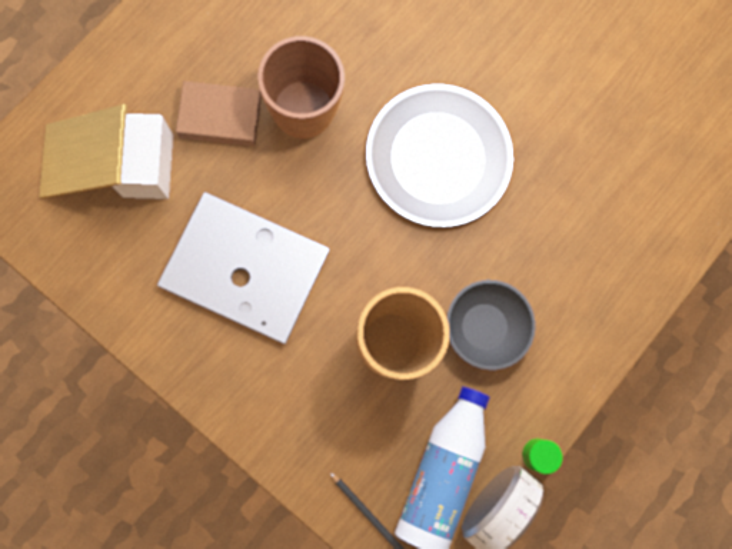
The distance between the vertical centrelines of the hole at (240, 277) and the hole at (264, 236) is 5 centimetres.
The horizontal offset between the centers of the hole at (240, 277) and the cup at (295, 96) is 20 centimetres.
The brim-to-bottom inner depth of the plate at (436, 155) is 1 centimetre.
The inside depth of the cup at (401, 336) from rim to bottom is 12 centimetres.
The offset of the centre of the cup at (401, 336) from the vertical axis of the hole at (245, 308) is 15 centimetres.
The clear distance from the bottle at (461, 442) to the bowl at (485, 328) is 2 centimetres.
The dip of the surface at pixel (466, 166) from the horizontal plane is 0°.
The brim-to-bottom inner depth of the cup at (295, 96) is 8 centimetres.
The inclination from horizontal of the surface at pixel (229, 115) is 0°.
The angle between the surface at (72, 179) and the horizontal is 35°.
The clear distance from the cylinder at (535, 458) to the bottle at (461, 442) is 4 centimetres.
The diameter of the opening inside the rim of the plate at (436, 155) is 15 centimetres.
